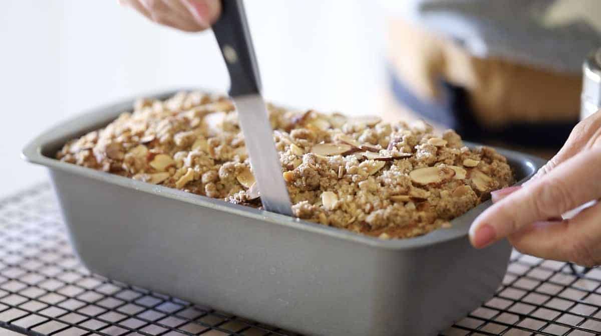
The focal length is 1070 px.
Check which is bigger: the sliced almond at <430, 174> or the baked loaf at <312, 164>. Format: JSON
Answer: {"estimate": "baked loaf"}
